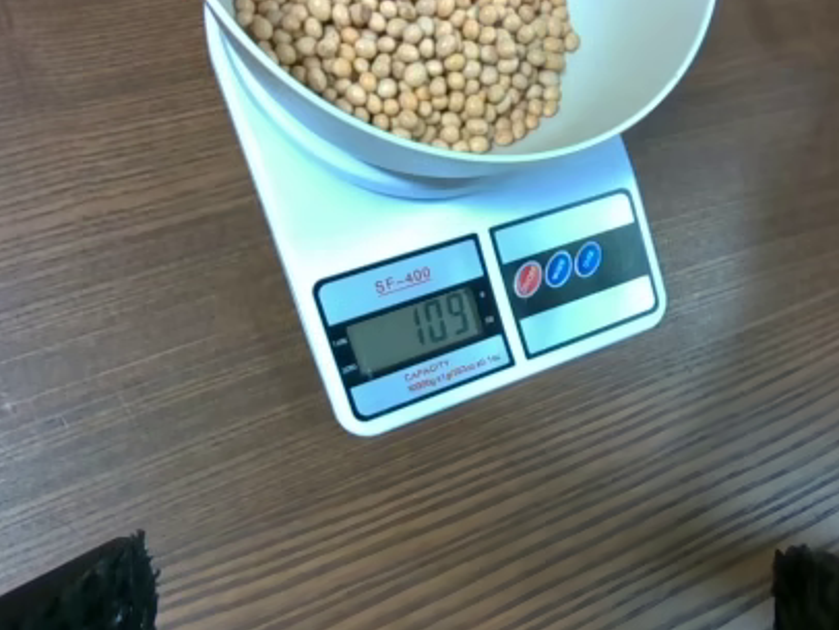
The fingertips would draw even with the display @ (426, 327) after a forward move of 16 cm.
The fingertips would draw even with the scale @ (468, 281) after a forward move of 18 cm.
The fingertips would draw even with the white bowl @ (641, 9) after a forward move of 19 cm.
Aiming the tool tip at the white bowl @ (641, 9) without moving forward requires 6 cm to the right and 7 cm up.
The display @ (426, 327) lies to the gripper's left.
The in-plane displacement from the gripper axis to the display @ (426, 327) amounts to 2 cm to the left and 4 cm down.
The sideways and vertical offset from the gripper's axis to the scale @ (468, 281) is 1 cm to the left and 2 cm down.
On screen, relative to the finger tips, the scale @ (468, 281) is higher.
